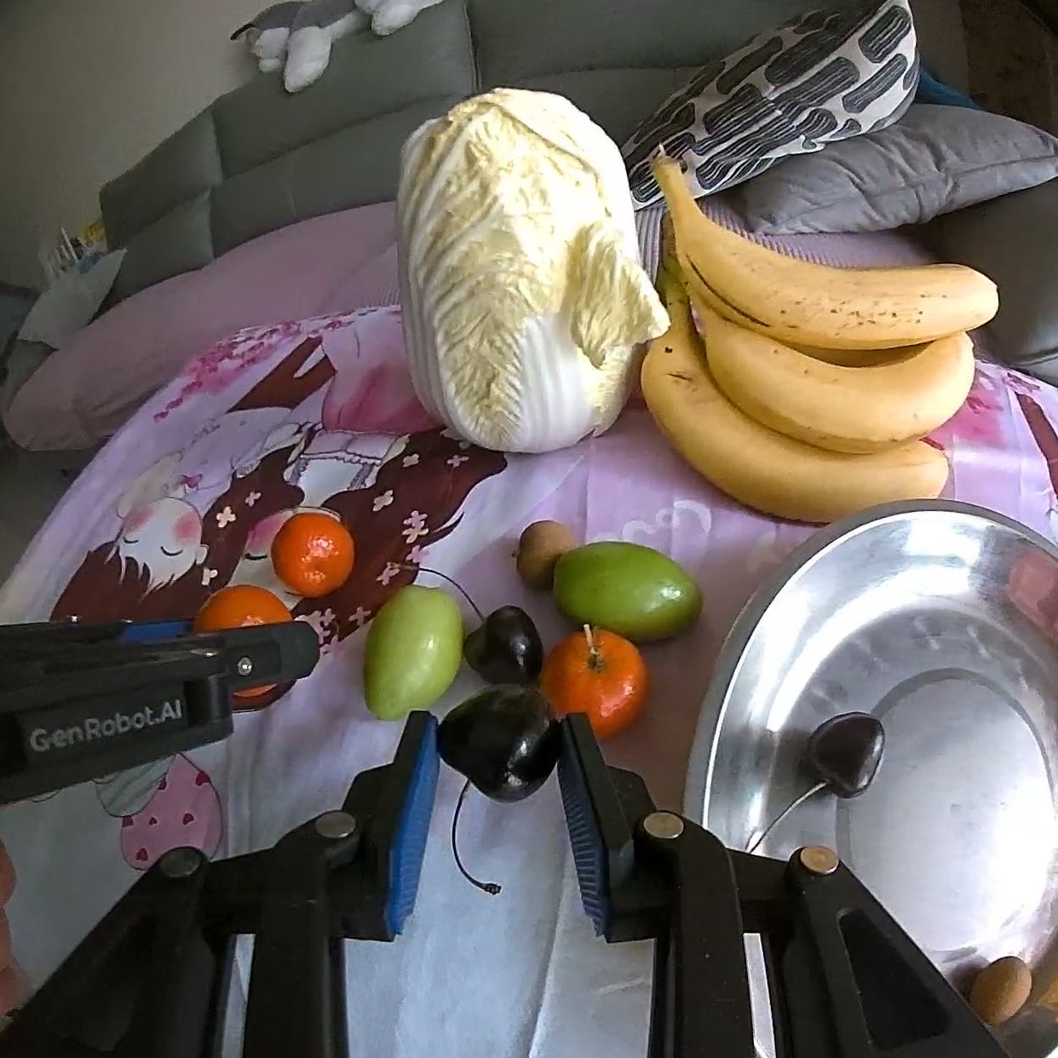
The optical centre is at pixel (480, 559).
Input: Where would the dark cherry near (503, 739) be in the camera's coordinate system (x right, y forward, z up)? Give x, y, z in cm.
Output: (0.3, 11.4, -3.4)
